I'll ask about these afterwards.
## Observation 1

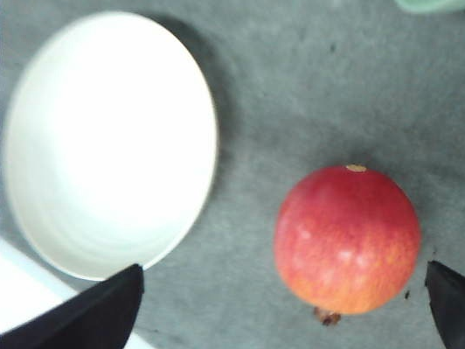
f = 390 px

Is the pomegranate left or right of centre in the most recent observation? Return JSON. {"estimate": "right"}
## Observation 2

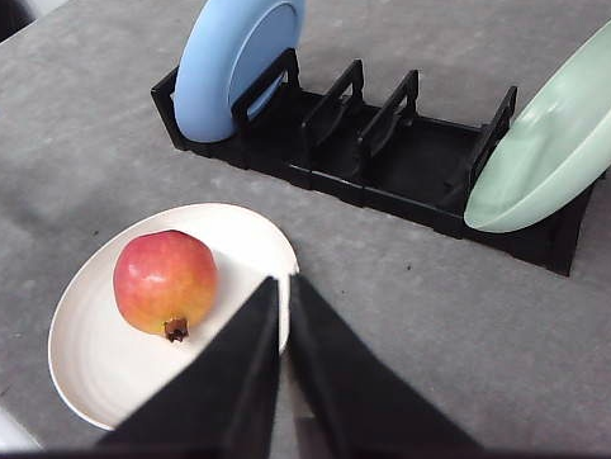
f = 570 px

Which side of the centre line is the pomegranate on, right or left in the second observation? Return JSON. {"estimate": "left"}
